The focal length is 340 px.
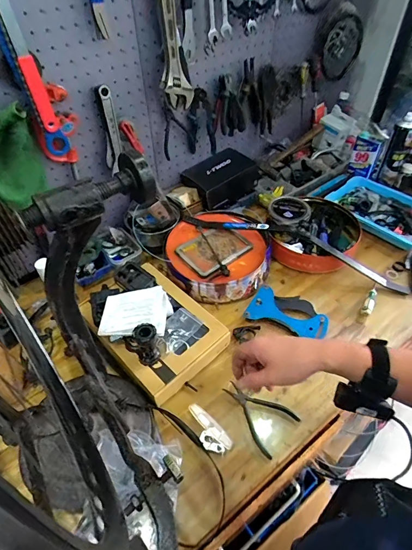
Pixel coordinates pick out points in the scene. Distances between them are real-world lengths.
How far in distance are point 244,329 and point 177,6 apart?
2.438ft

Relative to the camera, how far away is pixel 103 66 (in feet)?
2.521

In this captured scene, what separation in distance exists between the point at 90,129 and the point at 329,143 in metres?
0.881

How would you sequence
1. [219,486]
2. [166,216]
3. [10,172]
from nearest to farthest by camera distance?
[219,486] → [10,172] → [166,216]

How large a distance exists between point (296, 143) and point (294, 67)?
26.7 cm

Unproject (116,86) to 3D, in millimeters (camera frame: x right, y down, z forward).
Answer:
(-213, -451, 813)

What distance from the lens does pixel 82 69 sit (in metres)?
0.746

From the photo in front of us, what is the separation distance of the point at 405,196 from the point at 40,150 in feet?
3.731

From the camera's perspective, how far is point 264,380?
460 millimetres

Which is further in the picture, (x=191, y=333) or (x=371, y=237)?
(x=371, y=237)

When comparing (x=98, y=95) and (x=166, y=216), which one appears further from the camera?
(x=166, y=216)

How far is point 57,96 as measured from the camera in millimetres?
720

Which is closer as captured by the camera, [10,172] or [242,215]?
[10,172]

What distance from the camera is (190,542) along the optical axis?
0.567 m

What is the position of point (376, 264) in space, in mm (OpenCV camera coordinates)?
(536, -32, 1066)

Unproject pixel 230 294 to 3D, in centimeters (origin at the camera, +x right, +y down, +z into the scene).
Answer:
(6.3, 5.2, 88.6)

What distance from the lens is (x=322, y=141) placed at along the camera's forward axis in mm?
1278

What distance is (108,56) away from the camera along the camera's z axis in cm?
76.1

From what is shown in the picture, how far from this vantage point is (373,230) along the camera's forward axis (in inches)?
42.79

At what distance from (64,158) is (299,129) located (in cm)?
85.8

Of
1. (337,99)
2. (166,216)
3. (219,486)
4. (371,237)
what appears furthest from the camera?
(337,99)

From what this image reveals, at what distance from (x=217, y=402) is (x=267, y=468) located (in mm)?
161

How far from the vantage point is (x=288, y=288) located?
97.8cm
